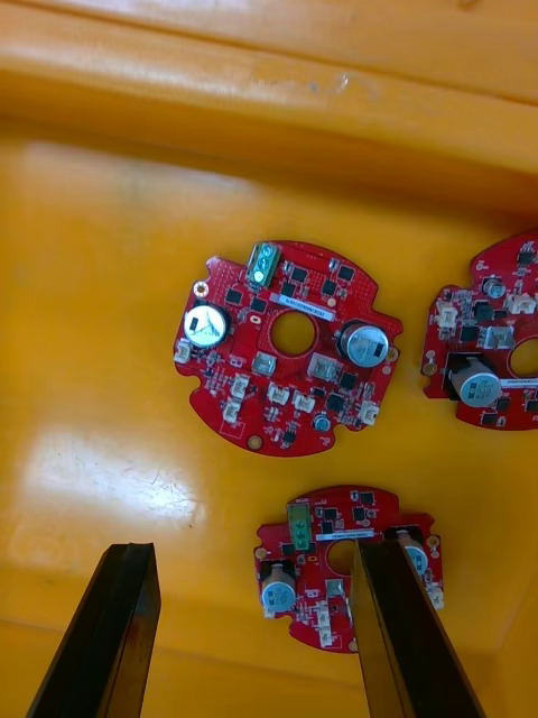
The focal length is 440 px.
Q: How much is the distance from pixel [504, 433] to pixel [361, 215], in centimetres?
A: About 11.9 cm, straight-line.
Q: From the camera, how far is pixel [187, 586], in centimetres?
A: I'd estimate 23.5 cm.
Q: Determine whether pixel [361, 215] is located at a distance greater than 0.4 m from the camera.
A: No
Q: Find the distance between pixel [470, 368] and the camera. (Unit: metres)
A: The camera is 0.173 m from pixel [470, 368].
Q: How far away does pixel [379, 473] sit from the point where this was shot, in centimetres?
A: About 20.9 cm from the camera.
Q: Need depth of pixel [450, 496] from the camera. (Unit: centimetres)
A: I'd say 21.1 cm.
